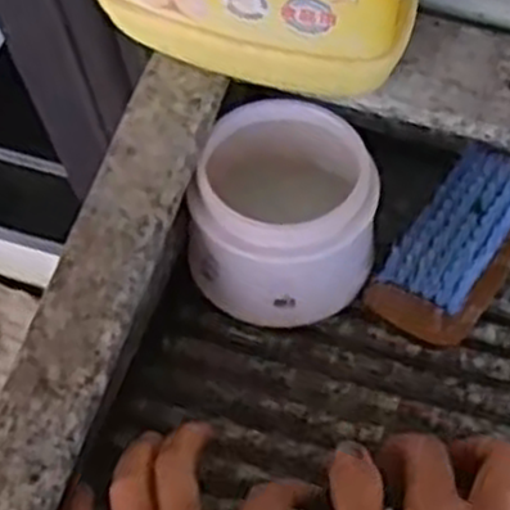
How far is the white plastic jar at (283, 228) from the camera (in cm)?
51.7
